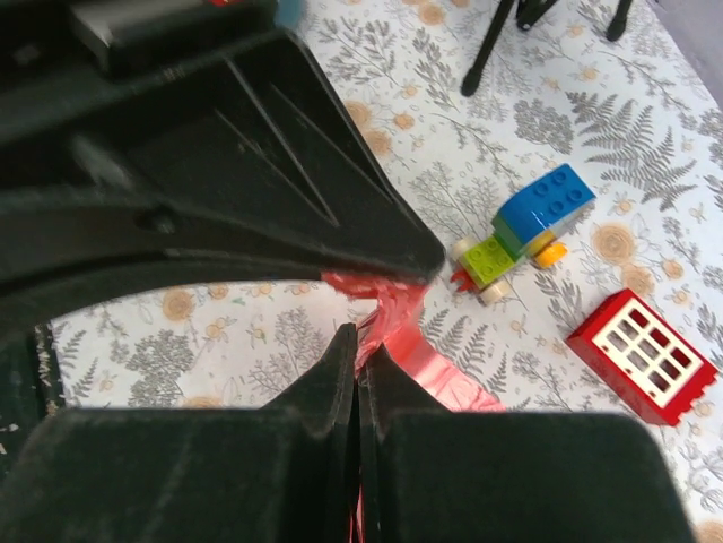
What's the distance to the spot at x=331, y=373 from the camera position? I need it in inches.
3.9 inches.
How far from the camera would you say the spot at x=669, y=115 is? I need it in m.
It's 0.459 metres away.
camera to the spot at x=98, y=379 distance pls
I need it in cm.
The depth is 39.2 centimetres.
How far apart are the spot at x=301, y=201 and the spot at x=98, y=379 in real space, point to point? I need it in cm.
It's about 36.9 centimetres.
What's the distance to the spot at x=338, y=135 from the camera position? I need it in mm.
I'd estimate 127 millimetres.
